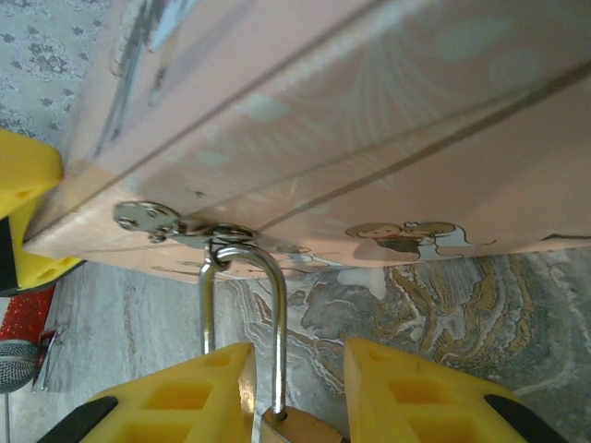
1. Relative to where the hand is now, is the silver shackle at (218, 260) left or right?
left
2. Robot, is the padlock at (283, 424) under 0.6 inches from your finger tips? (Y/N)
N
3. camera to the silver shackle at (218, 260) distance pls
(Unit: inches)
~3.9 inches
